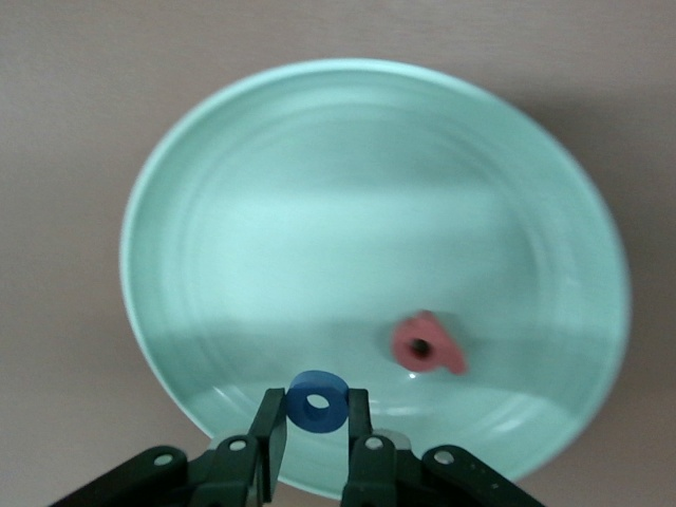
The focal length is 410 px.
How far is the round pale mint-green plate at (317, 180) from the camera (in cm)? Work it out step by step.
Physical size ≈ 18.5 cm
Edge pixels: (123, 228), (629, 293)
Apparent size = √((629 - 123)² + (293 - 228)²) = 510 px
Depth = focal length × physical size / apparent size = 410 × 18.5 / 510 = 14.9 cm
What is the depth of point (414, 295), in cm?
17.4
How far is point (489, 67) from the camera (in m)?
0.14
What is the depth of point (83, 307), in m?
0.22
